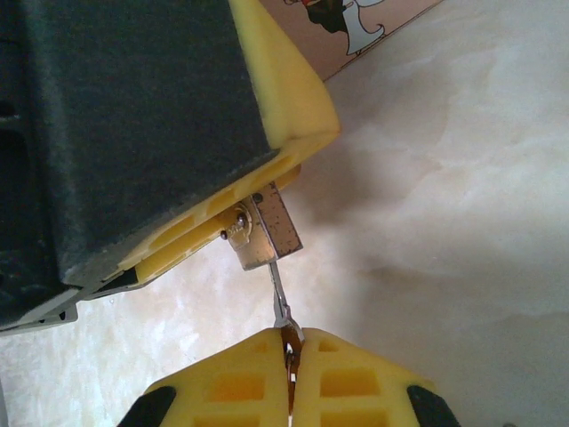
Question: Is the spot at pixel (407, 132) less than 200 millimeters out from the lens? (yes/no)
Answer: yes

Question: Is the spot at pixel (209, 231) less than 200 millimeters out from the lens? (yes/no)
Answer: yes

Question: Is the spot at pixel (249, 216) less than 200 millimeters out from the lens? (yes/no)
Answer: yes

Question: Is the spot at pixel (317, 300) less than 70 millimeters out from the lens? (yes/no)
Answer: no

